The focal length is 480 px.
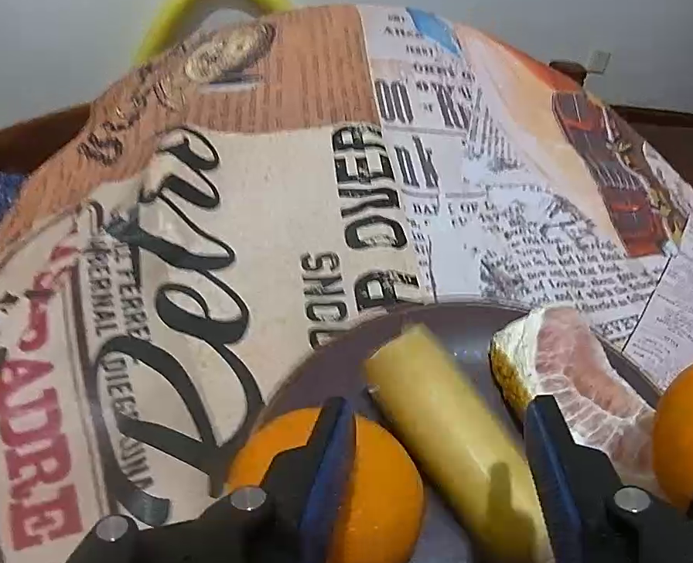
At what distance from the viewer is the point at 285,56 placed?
39.9cm

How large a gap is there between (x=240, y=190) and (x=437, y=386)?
0.674 ft

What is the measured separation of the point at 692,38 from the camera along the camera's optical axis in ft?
4.298

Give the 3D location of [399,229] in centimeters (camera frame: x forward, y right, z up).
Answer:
(30.2, 3.3, 3.3)

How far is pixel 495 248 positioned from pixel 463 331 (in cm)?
9.8

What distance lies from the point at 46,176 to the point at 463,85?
42.6cm

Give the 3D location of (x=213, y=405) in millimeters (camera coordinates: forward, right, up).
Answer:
(210, -63, -56)

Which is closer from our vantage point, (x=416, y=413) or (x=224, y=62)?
(x=416, y=413)

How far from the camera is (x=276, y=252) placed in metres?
0.286

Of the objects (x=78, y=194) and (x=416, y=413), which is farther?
(x=78, y=194)

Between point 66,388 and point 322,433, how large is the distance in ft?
0.542

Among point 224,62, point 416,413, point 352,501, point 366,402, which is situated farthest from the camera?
point 224,62

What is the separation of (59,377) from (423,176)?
274 mm

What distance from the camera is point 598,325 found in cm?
24.0

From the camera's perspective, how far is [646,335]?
0.228 metres

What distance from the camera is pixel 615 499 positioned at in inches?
2.60

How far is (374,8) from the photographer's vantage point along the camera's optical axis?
479mm

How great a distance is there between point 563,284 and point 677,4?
1723mm

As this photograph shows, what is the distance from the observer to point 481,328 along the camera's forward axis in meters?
0.220

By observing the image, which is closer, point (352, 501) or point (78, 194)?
point (352, 501)

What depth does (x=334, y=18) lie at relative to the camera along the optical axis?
0.446m

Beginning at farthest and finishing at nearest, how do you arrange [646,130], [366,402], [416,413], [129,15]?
[646,130] → [129,15] → [366,402] → [416,413]

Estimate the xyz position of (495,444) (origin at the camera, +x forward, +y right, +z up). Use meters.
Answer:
(0.158, 0.052, -0.059)
